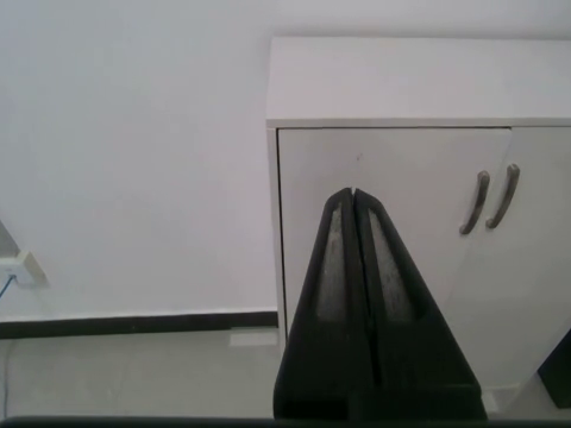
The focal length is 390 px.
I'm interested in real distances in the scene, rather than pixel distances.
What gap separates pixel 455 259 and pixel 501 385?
0.45 metres

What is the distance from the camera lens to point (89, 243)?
82.9cm

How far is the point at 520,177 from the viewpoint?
0.41 m

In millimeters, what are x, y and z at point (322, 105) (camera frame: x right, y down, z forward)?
(36, -104, 375)

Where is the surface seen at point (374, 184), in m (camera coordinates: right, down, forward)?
(0.093, -0.030, 0.405)

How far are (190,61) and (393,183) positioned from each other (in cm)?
37.1

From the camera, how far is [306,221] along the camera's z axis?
43.5 centimetres

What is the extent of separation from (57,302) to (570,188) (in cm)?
102.7

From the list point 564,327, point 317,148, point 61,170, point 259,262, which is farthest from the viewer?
point 259,262

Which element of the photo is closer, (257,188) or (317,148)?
(317,148)

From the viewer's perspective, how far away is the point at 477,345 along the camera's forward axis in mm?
636

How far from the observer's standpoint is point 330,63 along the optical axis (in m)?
0.47

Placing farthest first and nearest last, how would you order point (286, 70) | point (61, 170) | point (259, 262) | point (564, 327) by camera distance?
point (259, 262), point (61, 170), point (564, 327), point (286, 70)

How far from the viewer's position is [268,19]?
0.56 meters

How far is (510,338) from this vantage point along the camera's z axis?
24.56 inches

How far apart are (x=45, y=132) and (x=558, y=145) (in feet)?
2.39

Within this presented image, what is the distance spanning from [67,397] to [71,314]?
0.18 metres

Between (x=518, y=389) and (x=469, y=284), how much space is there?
16.30 inches

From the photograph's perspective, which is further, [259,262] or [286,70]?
[259,262]

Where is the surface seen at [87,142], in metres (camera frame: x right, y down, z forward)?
(-0.325, -0.119, 0.680)

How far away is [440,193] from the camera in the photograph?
1.360 ft

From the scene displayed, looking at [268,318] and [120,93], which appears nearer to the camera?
[120,93]

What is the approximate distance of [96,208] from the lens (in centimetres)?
77.1
